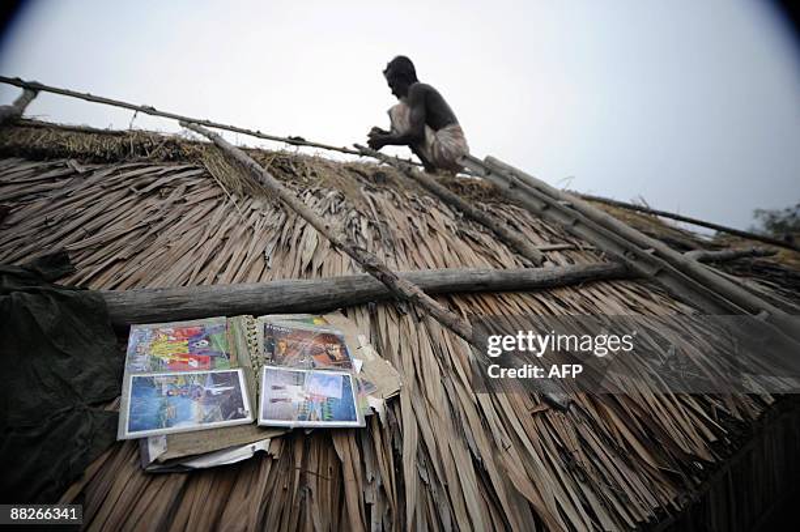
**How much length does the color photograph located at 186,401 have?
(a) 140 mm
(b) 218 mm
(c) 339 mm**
(a) 140 mm

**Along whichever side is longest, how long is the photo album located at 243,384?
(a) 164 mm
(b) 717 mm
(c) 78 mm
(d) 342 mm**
(d) 342 mm

